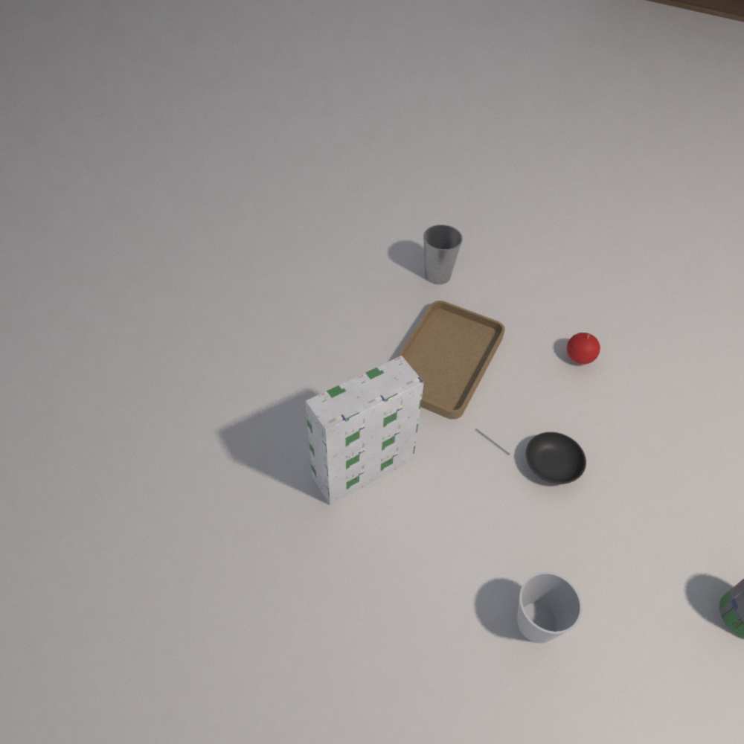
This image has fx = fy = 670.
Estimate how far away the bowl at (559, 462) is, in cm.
109.0
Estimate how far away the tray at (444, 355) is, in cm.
129.2
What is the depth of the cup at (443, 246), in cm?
138.6
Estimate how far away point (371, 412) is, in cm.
93.9
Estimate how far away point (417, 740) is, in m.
0.868
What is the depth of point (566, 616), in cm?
93.4
